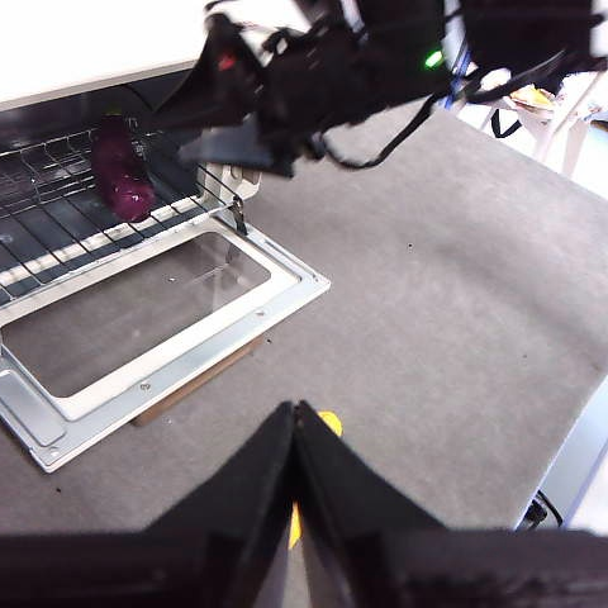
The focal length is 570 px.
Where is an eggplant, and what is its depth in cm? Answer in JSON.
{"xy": [122, 177], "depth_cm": 52.3}
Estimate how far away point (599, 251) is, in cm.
77.0
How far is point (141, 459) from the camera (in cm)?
43.3
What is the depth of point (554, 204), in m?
0.837
